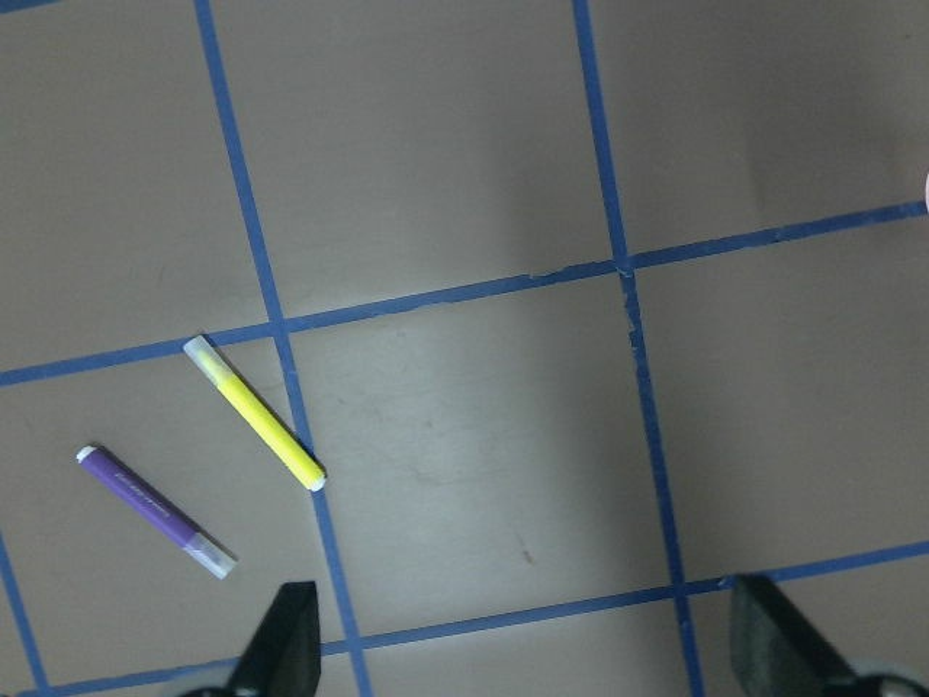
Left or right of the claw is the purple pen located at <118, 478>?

Left

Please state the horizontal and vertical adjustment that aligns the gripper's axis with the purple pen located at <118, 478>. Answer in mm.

Left: 260 millimetres and down: 67 millimetres

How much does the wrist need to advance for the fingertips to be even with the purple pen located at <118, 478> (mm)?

304 millimetres

